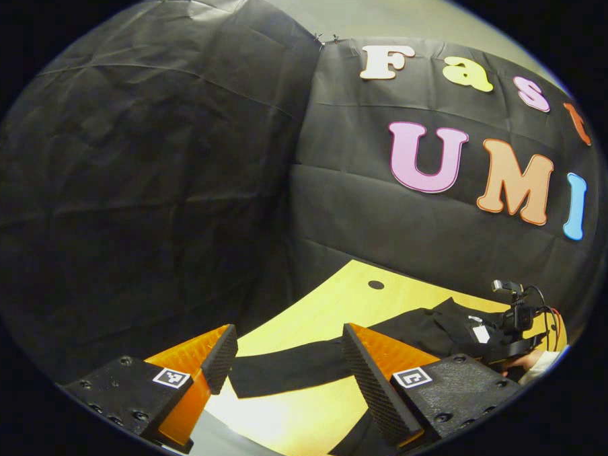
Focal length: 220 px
**Question:** How far into the scene is the spot at pixel (378, 337), counting from the camera, in millimeters?
**Answer:** 111 millimeters

**Question:** How far does the spot at pixel (327, 142) sit from the spot at pixel (176, 210), in millimeters?
**Answer:** 687 millimeters

**Question:** Length of the straight line joining the spot at pixel (247, 79) and the spot at pixel (224, 303), in millimeters?
**Answer:** 874 millimeters

**Question:** Which is farther out, the spot at pixel (176, 210) or the spot at pixel (327, 142)?
**Answer:** the spot at pixel (327, 142)

